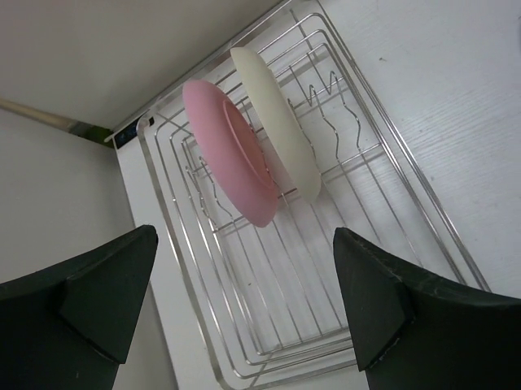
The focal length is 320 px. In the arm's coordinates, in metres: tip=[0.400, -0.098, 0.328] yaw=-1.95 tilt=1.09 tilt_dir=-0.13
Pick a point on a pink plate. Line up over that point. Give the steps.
Pink plate: pixel (225, 137)
Going straight down, the gripper lands at: (351, 241)
Gap right in the image ≈ -0.087 m
Gap up in the image ≈ 0.100 m
Image right, in the arm's axes = (cos(yaw), sin(yaw)) = (cos(-1.95), sin(-1.95)) = (-0.370, -0.929)
Image up, in the arm's axes = (-sin(yaw), cos(yaw)) = (0.929, -0.370)
Move = gap right · image right + gap up · image up = -0.087 · (-0.370, -0.929) + 0.100 · (0.929, -0.370) = (0.125, 0.044) m
Goal = tip + move = (0.400, -0.098) + (0.125, 0.044) = (0.525, -0.054) m
Length of the move = √(0.125² + 0.044²) = 0.133 m
Lined up before moving (within 0.02 m)? 0.133 ≥ 0.02, so no
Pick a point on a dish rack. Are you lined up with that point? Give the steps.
Dish rack: pixel (263, 288)
Going straight down, the gripper lands at: (351, 241)
Gap right in the image ≈ -0.132 m
Gap up in the image ≈ -0.071 m
Image right, in the arm's axes = (cos(yaw), sin(yaw)) = (cos(-1.95), sin(-1.95)) = (-0.370, -0.929)
Image up, in the arm's axes = (-sin(yaw), cos(yaw)) = (0.929, -0.370)
Move = gap right · image right + gap up · image up = -0.132 · (-0.370, -0.929) + (-0.071) · (0.929, -0.370) = (-0.017, 0.149) m
Goal = tip + move = (0.400, -0.098) + (-0.017, 0.149) = (0.383, 0.051) m
Length of the move = √((-0.017)² + 0.149²) = 0.150 m
Lined up (within 0.02 m)? 0.150 ≥ 0.02, so no
